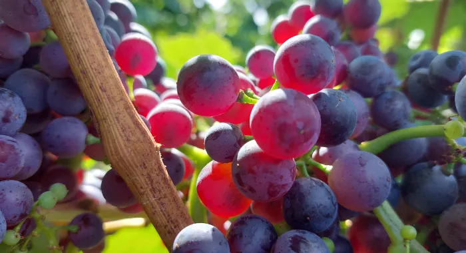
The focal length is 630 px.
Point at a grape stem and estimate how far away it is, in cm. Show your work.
Location: (193, 193)
Opposite edges: (194, 146), (198, 222)
Apparent size = √((198 − 194)² + (222 − 146)²) = 76 px
Real size ≈ 2.2 cm
Depth = focal length × real size ÷ apparent size = 630 × 2.2 ÷ 76 = 18.2 cm
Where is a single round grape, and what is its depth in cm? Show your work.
Location: (287, 126)
Opposite edges: (261, 97), (308, 150)
Apparent size = √((308 − 261)² + (150 − 97)²) = 71 px
Real size ≈ 1.5 cm
Depth = focal length × real size ÷ apparent size = 630 × 1.5 ÷ 71 = 13.3 cm
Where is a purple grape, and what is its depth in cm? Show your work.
Location: (261, 174)
Opposite edges: (233, 160), (291, 186)
Apparent size = √((291 − 233)² + (186 − 160)²) = 64 px
Real size ≈ 1.5 cm
Depth = focal length × real size ÷ apparent size = 630 × 1.5 ÷ 64 = 14.8 cm
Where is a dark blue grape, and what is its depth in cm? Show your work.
Location: (429, 189)
Opposite edges: (403, 178), (455, 200)
Apparent size = √((455 − 403)² + (200 − 178)²) = 56 px
Real size ≈ 1.5 cm
Depth = focal length × real size ÷ apparent size = 630 × 1.5 ÷ 56 = 16.9 cm
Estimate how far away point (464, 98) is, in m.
0.156
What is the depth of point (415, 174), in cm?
17.6
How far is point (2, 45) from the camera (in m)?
0.164
